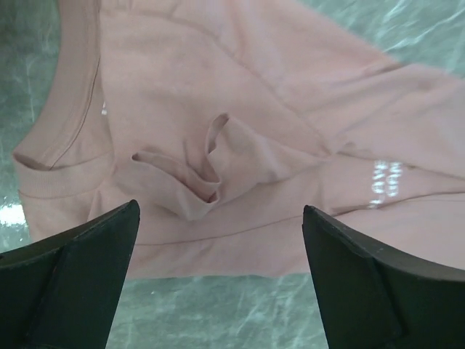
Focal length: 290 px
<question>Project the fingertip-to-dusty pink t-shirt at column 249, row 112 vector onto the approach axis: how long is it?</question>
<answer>12.9 centimetres</answer>
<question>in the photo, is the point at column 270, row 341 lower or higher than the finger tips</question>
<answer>lower</answer>
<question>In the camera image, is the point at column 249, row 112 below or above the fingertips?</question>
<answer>above</answer>
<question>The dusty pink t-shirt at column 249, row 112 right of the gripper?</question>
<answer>yes</answer>
